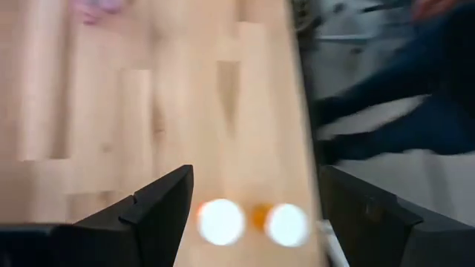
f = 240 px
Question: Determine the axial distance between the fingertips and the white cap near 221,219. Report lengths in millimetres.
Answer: 119 millimetres.

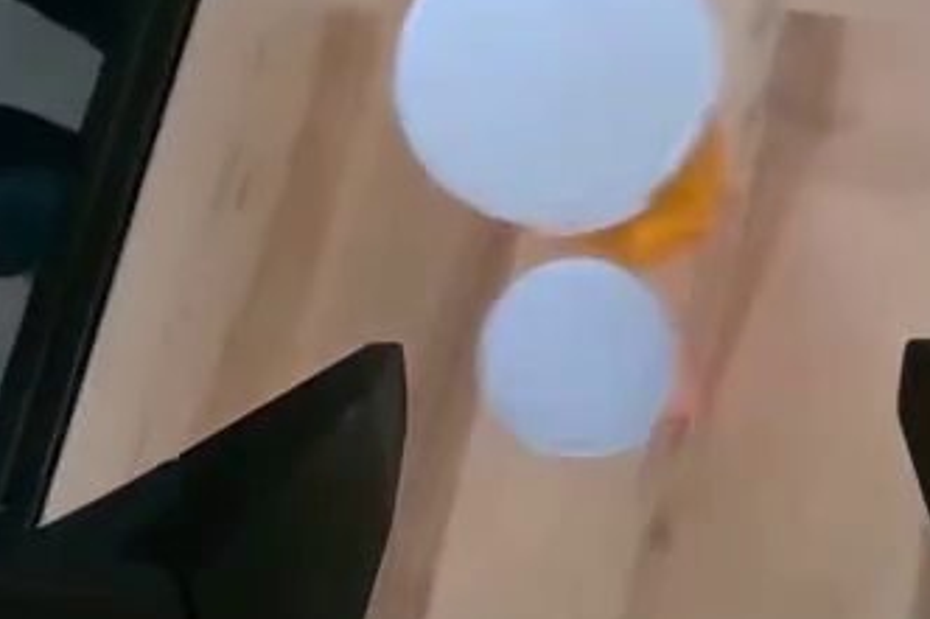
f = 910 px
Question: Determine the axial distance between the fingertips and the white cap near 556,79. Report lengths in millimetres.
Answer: 18 millimetres.

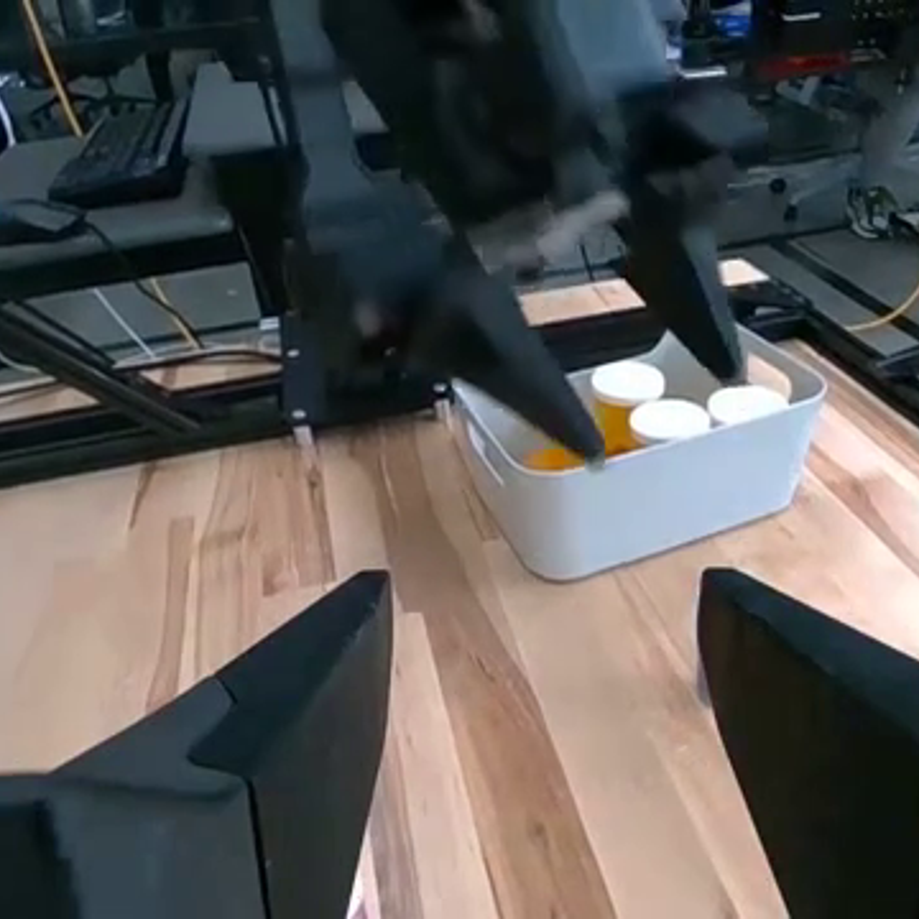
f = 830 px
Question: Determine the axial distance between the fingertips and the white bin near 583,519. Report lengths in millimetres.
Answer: 302 millimetres.

